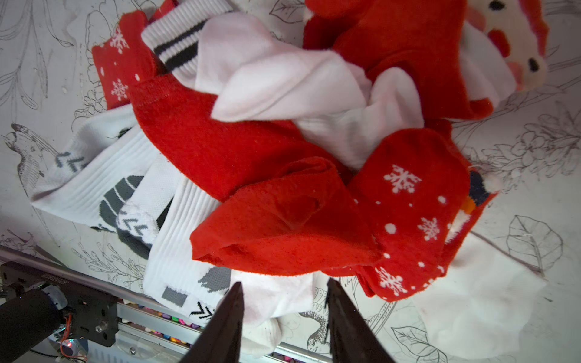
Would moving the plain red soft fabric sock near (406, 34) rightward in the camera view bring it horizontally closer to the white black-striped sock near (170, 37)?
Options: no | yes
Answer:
no
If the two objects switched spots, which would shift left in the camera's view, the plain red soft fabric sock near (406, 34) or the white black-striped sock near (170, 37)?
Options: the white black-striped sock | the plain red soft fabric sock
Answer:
the plain red soft fabric sock
